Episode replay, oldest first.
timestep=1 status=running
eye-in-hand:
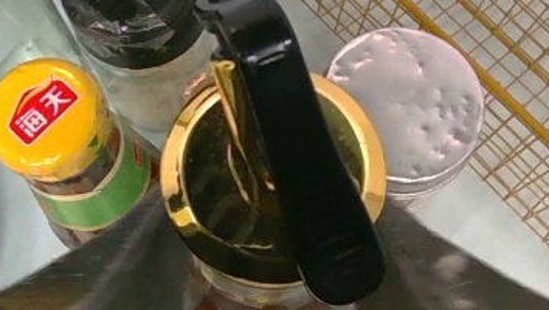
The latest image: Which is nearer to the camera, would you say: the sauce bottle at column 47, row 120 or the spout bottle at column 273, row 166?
The spout bottle
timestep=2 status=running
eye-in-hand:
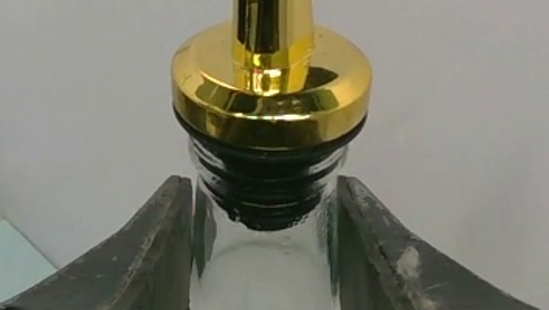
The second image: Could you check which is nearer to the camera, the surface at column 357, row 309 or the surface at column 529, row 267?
The surface at column 357, row 309
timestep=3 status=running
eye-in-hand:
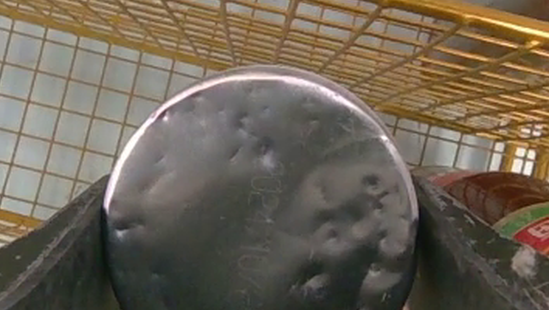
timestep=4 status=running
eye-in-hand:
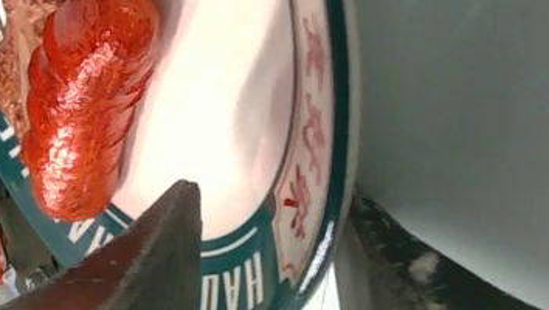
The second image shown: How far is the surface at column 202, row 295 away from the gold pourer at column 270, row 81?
4.8 cm
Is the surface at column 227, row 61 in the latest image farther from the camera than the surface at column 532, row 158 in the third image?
No
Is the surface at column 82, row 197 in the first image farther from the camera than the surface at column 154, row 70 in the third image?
No
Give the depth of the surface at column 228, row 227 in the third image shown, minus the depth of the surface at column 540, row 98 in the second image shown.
-20.9 cm
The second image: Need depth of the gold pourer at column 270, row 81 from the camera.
10.3 cm
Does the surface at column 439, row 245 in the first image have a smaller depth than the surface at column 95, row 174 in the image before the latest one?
Yes
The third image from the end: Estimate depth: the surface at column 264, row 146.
10.4 cm
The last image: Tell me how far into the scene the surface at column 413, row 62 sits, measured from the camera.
12.1 cm
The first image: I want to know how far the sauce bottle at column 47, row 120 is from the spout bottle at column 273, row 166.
10.3 cm
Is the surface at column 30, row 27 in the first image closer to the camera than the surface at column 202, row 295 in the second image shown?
No
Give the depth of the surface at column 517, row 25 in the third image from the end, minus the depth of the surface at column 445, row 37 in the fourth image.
20.9 cm
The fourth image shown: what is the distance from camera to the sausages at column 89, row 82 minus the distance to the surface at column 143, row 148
-3.6 cm
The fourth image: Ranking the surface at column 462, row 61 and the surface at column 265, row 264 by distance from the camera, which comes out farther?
The surface at column 265, row 264
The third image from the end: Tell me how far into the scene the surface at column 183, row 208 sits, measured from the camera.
12.3 cm
